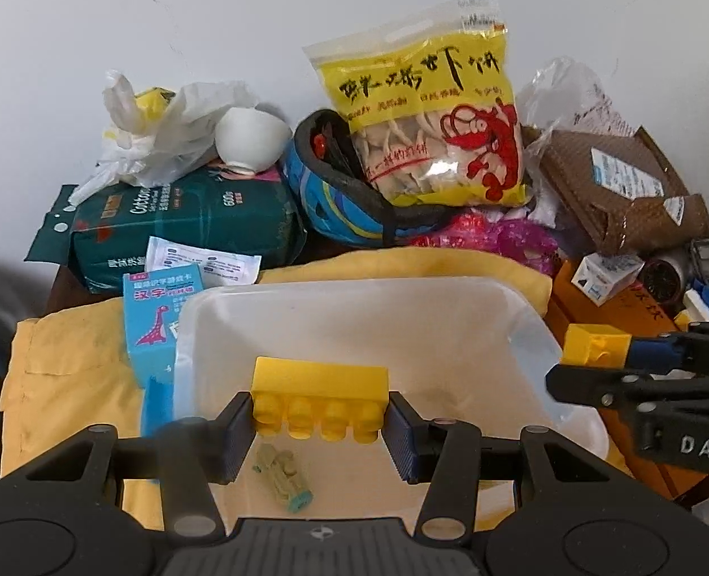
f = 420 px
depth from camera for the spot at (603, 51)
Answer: 0.539 m
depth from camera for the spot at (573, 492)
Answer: 0.063 m
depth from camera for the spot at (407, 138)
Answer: 0.509 m
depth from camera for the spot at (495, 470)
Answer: 0.093 m
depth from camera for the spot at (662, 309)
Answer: 0.458 m
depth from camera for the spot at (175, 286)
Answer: 0.380 m
